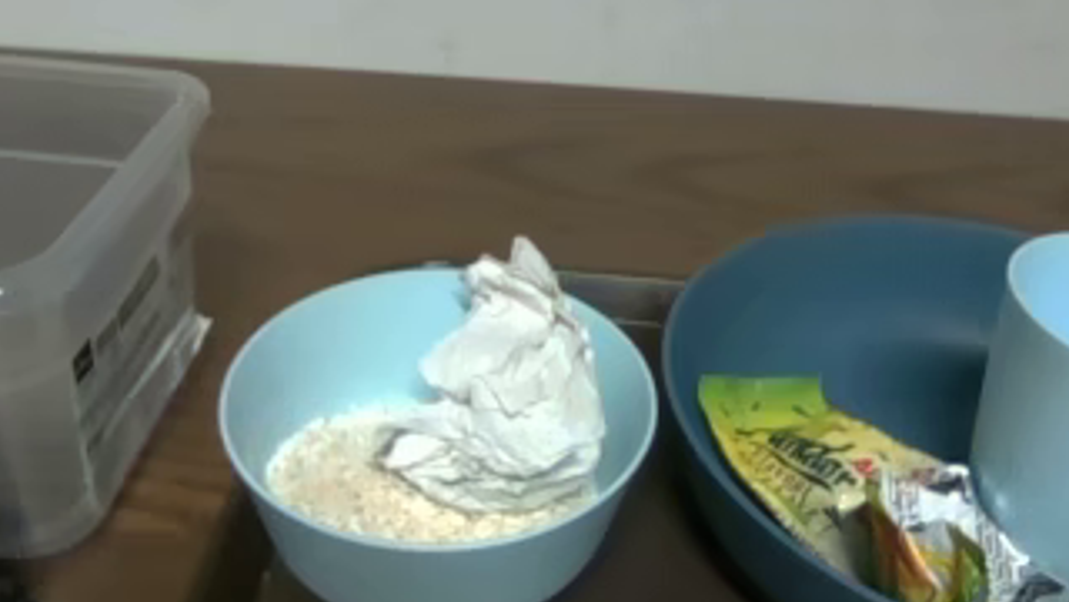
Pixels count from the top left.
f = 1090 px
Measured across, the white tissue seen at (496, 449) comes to 54mm.
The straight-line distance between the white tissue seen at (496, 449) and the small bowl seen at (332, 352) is 69mm.
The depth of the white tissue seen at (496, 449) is 301mm.
